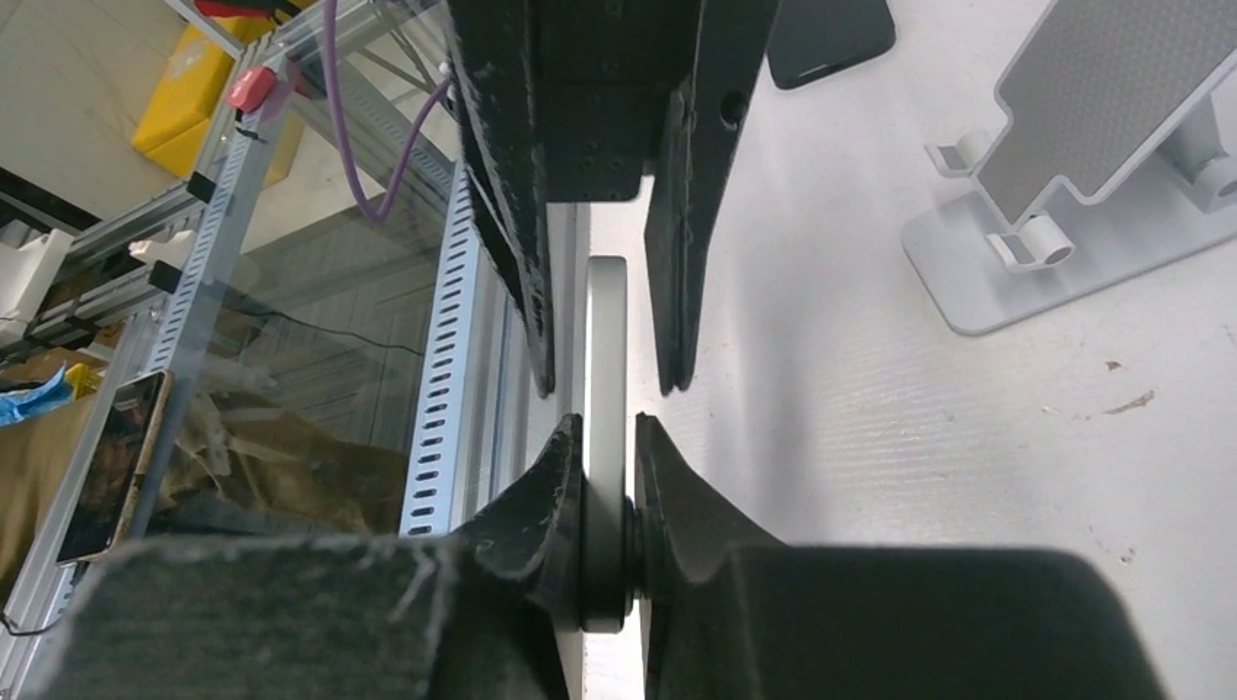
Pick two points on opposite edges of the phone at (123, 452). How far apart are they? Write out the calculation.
Physical span ~ 16.6 cm
Opposite edges: (86, 560), (152, 373)
Span in the image = sqrt((152 - 86)**2 + (560 - 373)**2) = 198 px
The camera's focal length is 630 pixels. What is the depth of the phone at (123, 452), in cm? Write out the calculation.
Depth = focal length * physical span / span in the image = 630 * 16.6 / 198 = 52.8 cm
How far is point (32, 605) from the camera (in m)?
0.517
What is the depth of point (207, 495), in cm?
76.9
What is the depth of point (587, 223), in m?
0.408
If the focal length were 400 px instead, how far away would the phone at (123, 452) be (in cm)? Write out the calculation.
Depth = focal length * physical span / span in the image = 400 * 16.6 / 198 = 33.5 cm
